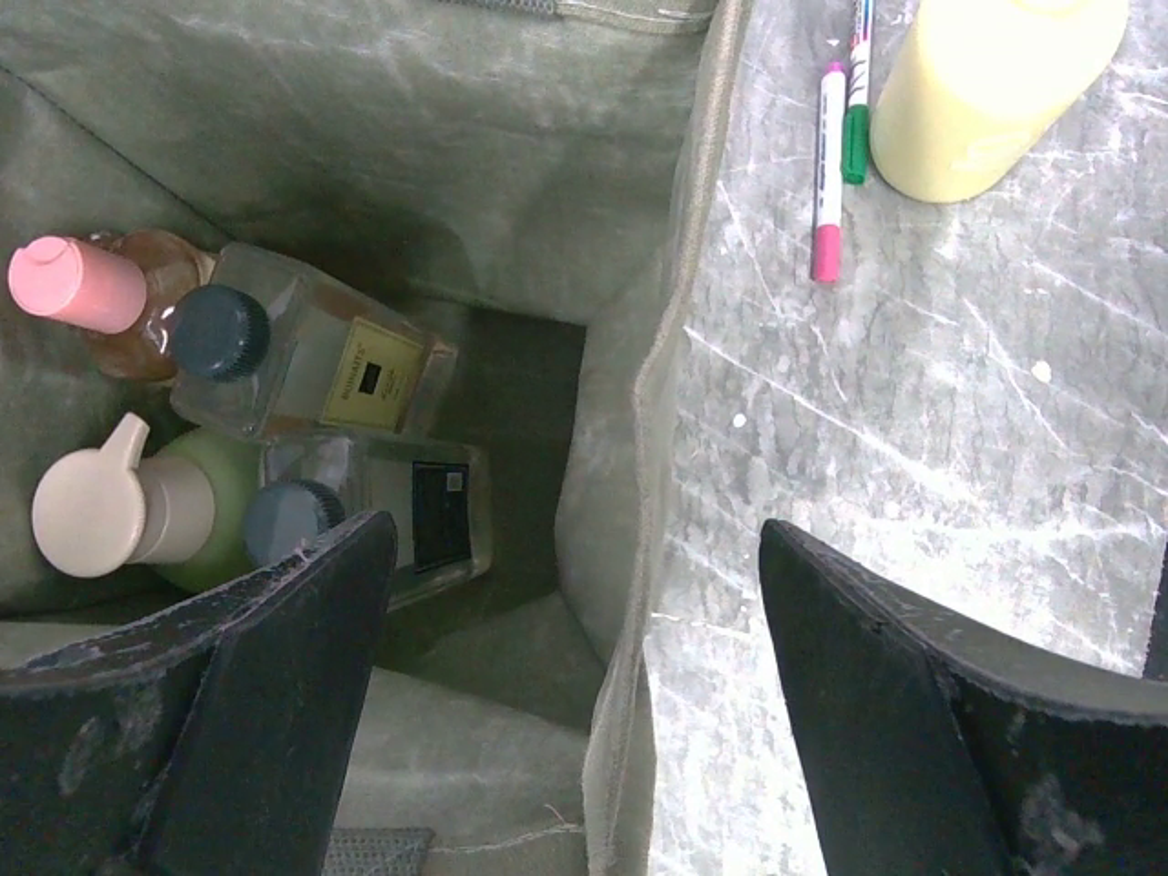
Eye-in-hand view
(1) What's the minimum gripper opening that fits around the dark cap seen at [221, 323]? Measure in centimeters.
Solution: 3.4 cm
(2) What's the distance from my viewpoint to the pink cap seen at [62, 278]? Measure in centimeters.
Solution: 24.9 cm
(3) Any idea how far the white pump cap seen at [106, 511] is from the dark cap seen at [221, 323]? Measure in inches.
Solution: 3.2 in
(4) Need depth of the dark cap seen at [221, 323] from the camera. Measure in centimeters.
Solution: 26.4 cm
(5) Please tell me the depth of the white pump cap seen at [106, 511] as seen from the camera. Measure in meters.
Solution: 0.264 m
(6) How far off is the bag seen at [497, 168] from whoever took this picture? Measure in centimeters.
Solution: 28.2 cm
